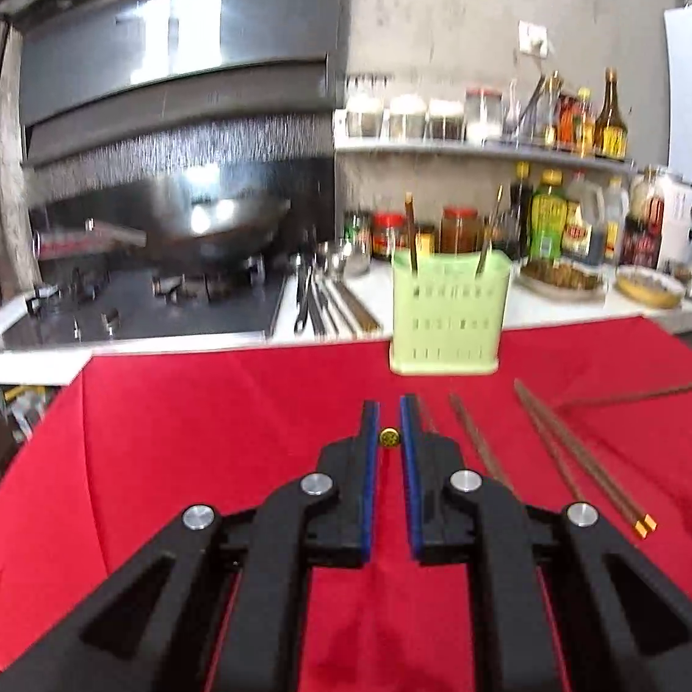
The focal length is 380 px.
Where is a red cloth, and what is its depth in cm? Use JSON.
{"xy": [146, 436], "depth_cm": 33.4}
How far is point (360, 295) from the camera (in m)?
0.703
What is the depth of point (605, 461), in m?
0.312
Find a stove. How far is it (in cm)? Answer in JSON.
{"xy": [92, 309], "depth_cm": 61.6}
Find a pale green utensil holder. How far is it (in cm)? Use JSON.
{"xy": [448, 315], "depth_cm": 43.4}
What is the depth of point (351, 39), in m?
0.699
